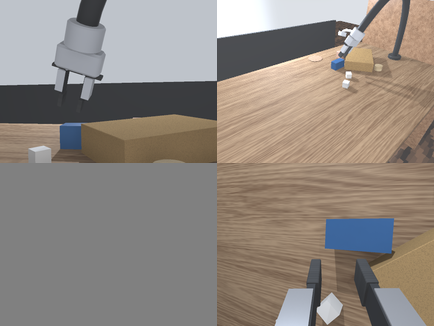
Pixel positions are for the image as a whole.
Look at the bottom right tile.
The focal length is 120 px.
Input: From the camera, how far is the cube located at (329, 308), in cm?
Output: ~18.1 cm
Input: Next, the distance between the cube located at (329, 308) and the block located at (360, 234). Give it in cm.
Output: ~12.5 cm
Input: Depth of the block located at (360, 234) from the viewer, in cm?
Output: ~14.2 cm
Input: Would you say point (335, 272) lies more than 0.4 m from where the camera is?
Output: no
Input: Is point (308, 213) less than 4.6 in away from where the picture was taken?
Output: no
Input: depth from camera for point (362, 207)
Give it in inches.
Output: ~7.3 in
